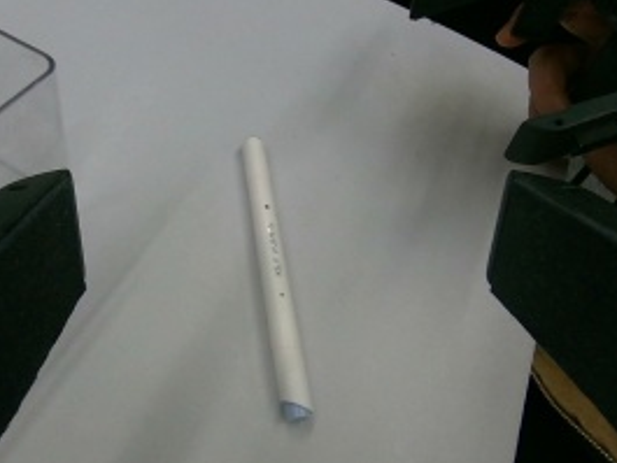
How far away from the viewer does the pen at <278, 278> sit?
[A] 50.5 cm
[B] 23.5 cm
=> B
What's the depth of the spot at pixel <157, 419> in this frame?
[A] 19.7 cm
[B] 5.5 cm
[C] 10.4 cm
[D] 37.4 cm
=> A
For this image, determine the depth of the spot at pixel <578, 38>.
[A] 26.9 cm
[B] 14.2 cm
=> A
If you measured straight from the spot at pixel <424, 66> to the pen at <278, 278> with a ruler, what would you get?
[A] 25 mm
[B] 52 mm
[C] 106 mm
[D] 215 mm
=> D
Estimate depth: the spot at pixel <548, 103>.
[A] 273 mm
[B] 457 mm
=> A
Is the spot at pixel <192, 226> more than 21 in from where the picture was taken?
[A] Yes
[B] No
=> B
